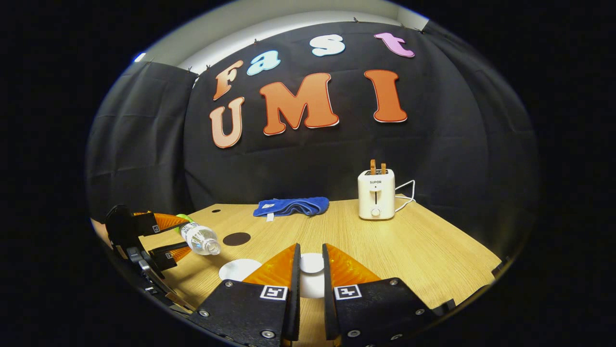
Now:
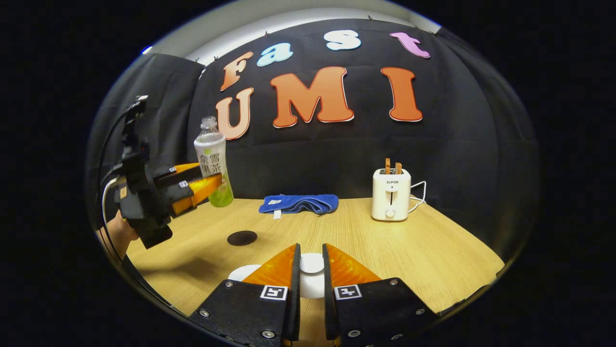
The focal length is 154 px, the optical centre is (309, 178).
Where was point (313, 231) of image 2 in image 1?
[302, 231]
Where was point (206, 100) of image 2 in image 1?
[200, 109]
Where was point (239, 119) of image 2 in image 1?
[232, 128]
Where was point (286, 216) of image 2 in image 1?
[278, 219]
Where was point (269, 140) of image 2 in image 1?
[261, 147]
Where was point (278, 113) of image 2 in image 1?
[268, 121]
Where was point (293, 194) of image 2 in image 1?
[285, 198]
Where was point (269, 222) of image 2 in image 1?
[262, 225]
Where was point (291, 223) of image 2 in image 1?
[282, 225]
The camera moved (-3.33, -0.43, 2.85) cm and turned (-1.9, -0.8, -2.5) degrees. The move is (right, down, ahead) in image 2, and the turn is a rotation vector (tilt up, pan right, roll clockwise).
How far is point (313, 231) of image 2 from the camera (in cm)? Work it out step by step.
Same point in image 1: (302, 231)
Lens distortion: too large to triangulate
Estimated depth ≈ 41.7 cm
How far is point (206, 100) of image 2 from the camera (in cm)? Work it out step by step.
Same point in image 1: (200, 109)
Lens distortion: too large to triangulate
Estimated depth ≈ 80.7 cm
